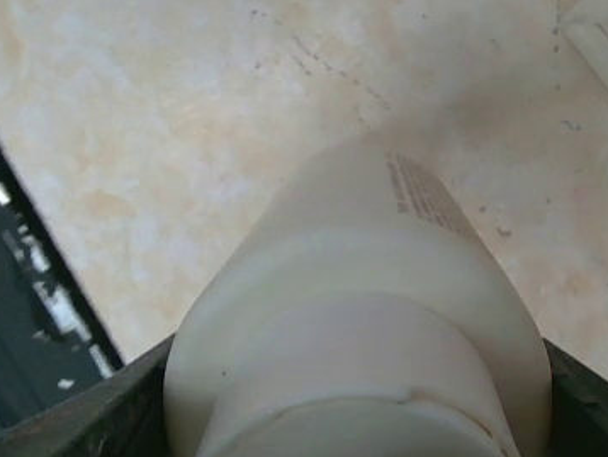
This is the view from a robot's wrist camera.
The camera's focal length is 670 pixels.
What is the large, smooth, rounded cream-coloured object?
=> It looks like a plastic bottle or similar container.
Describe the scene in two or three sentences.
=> A cream-coloured, bottle-like container fills the lower middle of the view, with dark parts on either side of it. Beneath it is a mottled beige surface with small dark specks and marks. A dark object with worn, whitish patches along its edge is at the left.
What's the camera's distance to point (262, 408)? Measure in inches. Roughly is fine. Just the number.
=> 3
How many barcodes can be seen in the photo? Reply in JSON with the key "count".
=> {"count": 1}
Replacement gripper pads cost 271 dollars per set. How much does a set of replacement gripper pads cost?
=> A set of replacement gripper pads costs 271 dollars.
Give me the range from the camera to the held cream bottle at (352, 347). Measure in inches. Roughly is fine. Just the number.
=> 4
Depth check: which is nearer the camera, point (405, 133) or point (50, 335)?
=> point (405, 133)
